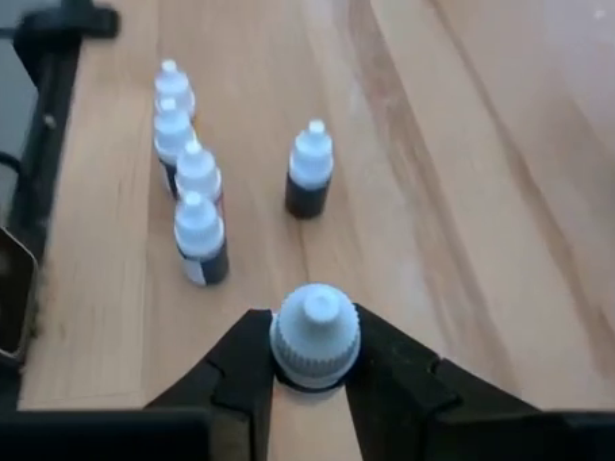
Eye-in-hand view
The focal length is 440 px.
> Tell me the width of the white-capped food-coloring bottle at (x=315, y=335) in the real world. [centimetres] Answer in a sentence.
The width of the white-capped food-coloring bottle at (x=315, y=335) is 1.8cm.
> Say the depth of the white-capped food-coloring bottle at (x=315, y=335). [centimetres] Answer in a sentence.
The white-capped food-coloring bottle at (x=315, y=335) sits 8.1cm from the camera.
